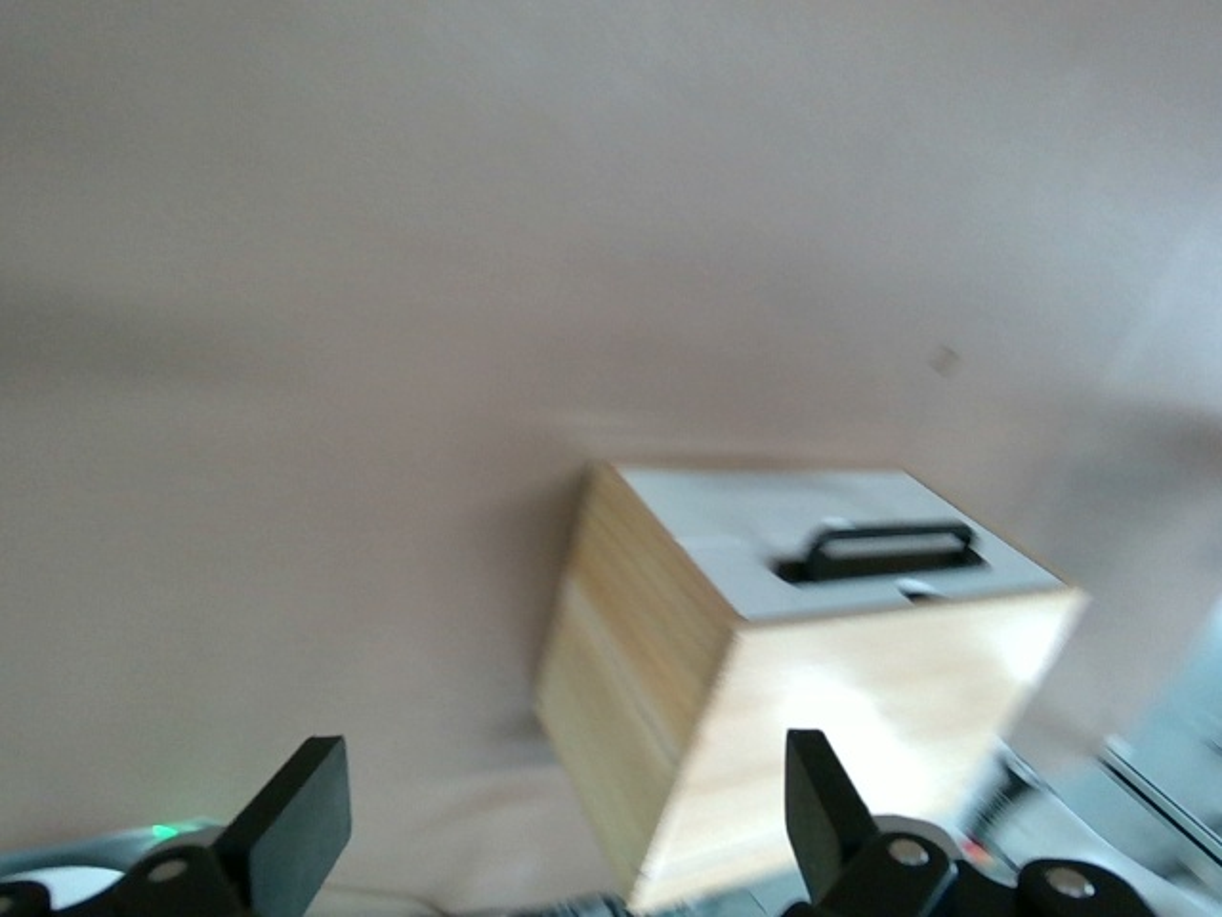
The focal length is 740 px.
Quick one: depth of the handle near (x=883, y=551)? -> 0.519 m
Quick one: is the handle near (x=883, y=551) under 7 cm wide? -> yes
